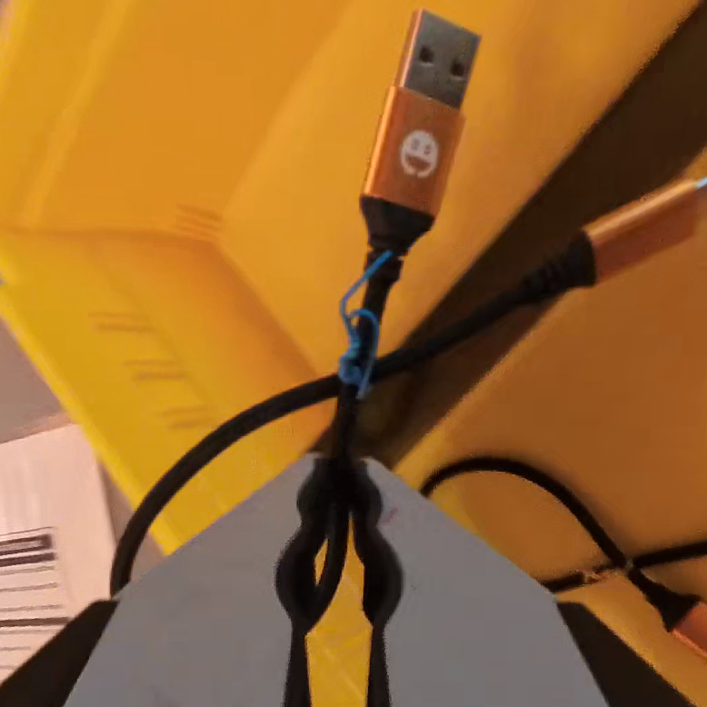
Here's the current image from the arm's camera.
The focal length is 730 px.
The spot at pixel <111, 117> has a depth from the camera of 0.267 m.
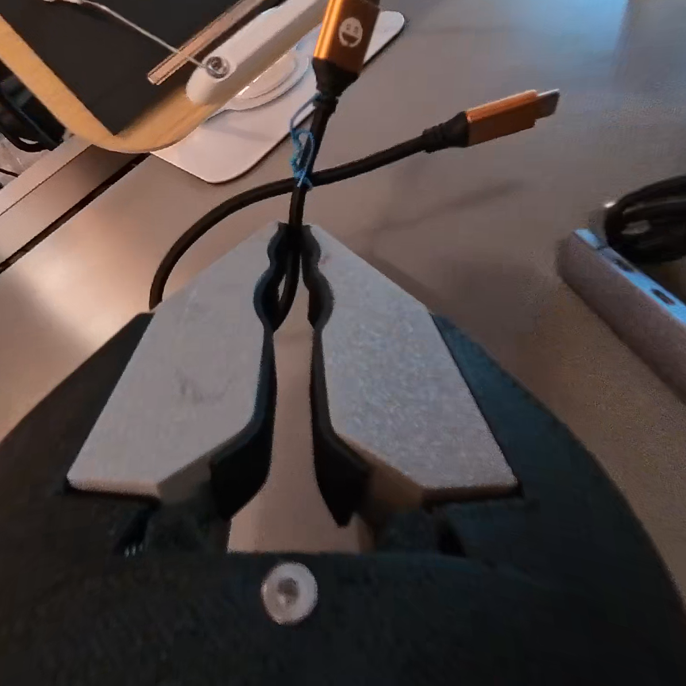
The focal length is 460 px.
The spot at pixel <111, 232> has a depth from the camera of 0.340 m.
